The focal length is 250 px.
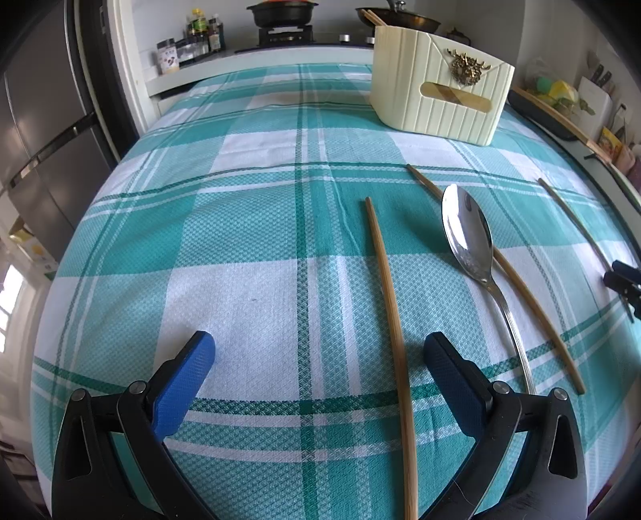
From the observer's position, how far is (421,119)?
0.225 m

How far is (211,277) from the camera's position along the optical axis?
130 mm

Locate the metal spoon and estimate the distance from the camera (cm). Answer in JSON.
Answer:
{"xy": [471, 244], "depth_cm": 13.3}

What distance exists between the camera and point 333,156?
200 mm

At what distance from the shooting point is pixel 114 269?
0.132 metres

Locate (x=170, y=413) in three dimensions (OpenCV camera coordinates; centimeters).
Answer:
(-5.1, 5.1, 6.2)

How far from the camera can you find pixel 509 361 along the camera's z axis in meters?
0.098

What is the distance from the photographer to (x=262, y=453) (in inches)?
3.12

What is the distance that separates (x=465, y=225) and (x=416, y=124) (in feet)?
0.547

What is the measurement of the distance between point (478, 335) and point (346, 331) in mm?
73

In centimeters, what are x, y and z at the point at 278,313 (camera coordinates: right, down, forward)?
(-2.0, 2.3, 11.9)

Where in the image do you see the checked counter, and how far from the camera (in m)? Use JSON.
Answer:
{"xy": [240, 208], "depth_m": 0.161}

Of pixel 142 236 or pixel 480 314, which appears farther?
pixel 142 236

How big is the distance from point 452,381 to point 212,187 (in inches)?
7.82

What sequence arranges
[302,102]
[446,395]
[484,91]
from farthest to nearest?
1. [302,102]
2. [484,91]
3. [446,395]

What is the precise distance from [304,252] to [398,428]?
104mm

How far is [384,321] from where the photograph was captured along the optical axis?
0.380 feet

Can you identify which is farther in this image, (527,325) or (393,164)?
(393,164)

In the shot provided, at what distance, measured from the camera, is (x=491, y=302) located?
0.119m
